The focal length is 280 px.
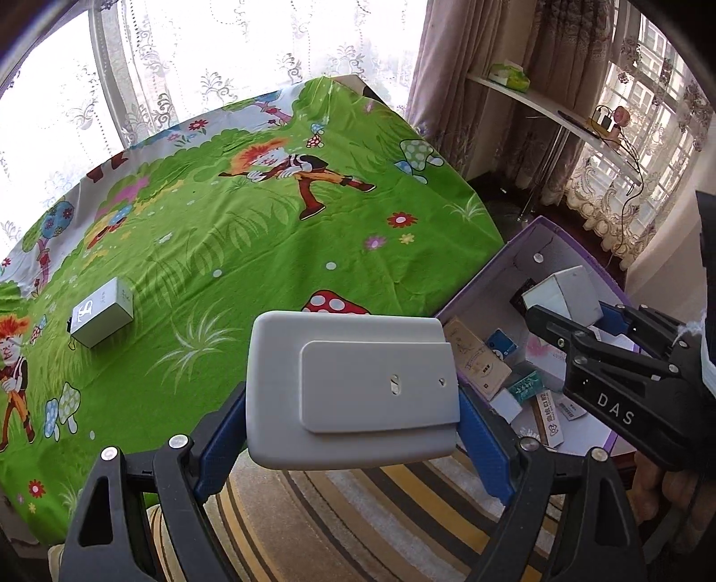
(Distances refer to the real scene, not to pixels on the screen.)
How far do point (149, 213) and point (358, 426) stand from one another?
0.447 meters

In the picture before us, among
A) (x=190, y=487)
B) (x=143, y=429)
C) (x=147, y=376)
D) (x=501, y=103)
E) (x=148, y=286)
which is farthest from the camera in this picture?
(x=501, y=103)

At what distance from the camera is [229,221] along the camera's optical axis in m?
0.307

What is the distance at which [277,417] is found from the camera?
0.288 feet

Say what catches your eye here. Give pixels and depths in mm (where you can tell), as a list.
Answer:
- striped rug (403, 514)
- bright green cartoon cloth (251, 233): 298 mm
- small white carton (101, 318)
- flat white plastic plate (354, 381): 96 mm

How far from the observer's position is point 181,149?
1.339 ft

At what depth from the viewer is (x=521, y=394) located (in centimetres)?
28.1

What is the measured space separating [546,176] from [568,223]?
588 millimetres

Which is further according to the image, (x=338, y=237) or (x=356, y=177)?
(x=356, y=177)

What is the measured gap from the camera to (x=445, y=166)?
1.113ft

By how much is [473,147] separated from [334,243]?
3.984ft

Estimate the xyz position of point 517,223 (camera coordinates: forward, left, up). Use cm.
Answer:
(115.8, -81.9, 43.1)

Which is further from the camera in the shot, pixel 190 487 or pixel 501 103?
pixel 501 103

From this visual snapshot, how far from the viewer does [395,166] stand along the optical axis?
0.350m

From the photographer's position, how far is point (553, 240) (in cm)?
33.7

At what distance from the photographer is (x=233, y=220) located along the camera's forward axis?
0.309 metres

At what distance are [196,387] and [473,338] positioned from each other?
288 millimetres

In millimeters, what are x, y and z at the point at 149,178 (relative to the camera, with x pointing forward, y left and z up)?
(381, 395, 255)
